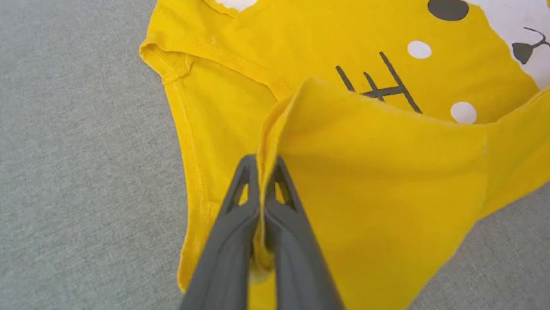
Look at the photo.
Quick sanity check: the spot at (18,266) more than 300 mm out from the camera?
Options: No | Yes
Answer: No
please estimate depth for the spot at (309,16)
Options: 246 mm | 141 mm
Answer: 246 mm
What's the distance to the spot at (207,51) from the camera position?
Options: 567 mm | 358 mm | 226 mm | 898 mm
Answer: 226 mm
Give me the range from the camera to the spot at (168,186).
Options: 860 mm | 194 mm | 408 mm
Answer: 194 mm
